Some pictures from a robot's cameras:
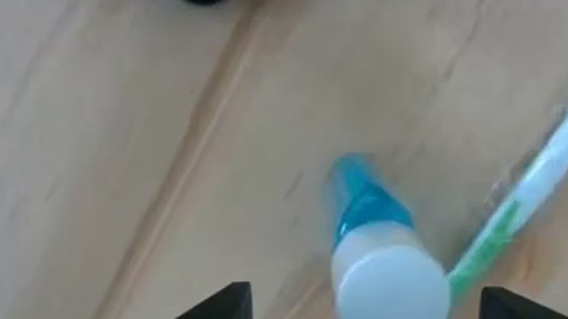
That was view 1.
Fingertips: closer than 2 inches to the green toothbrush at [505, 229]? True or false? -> false
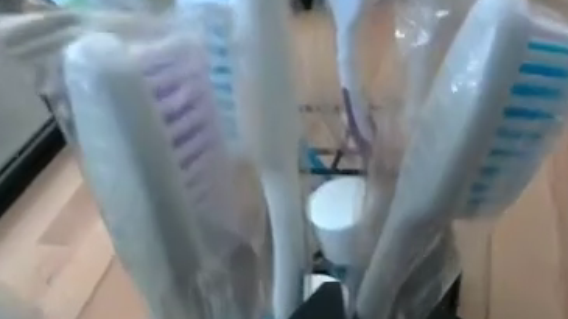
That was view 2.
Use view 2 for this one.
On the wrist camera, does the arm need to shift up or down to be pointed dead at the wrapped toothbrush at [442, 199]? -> up
